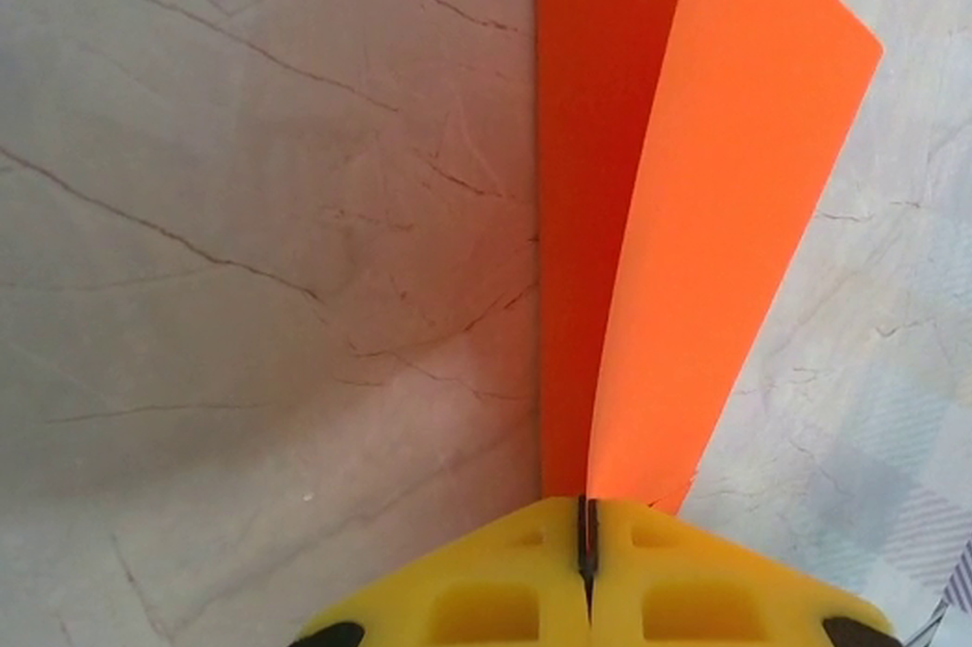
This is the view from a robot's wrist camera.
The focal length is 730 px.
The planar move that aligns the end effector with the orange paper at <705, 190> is 24 millimeters right and 22 millimeters up.
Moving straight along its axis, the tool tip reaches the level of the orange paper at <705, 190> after 70 millimeters.
